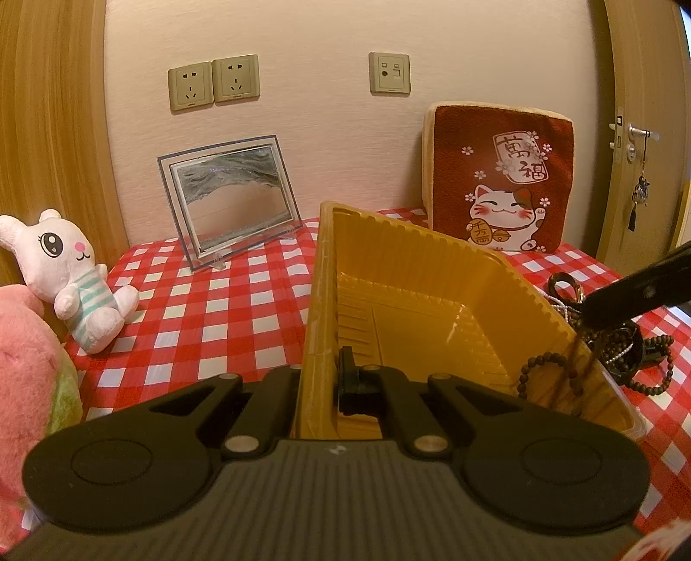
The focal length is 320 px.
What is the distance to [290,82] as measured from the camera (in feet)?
1.703

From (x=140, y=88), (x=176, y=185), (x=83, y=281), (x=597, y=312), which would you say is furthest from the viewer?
(x=140, y=88)

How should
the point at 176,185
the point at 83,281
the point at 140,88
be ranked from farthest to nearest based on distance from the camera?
1. the point at 140,88
2. the point at 176,185
3. the point at 83,281

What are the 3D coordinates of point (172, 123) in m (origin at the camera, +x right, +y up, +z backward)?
(-0.305, 0.282, -0.498)

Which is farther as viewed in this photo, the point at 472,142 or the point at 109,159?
the point at 109,159

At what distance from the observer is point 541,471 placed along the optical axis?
44mm

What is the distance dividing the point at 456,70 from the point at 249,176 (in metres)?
0.498

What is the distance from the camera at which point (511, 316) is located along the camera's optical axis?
26.3 cm

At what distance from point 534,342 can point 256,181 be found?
45.6 centimetres

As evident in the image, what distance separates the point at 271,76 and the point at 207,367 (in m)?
0.508

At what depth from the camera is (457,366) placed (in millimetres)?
246

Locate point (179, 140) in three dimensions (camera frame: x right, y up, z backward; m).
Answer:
(-0.293, 0.251, -0.516)

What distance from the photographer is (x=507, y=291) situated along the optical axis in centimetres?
28.3

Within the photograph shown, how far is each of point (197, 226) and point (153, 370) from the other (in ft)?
0.774

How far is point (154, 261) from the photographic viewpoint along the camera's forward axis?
48.4 centimetres

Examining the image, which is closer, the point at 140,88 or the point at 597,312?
the point at 597,312

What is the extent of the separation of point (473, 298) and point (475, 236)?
7.03 inches

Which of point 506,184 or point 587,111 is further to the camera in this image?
point 587,111

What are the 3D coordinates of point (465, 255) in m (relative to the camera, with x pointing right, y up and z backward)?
(0.137, 0.020, -0.321)

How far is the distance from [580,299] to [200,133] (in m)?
0.651

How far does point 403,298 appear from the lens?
1.041ft

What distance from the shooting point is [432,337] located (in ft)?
0.895

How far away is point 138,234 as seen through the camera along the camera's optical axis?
56.9cm
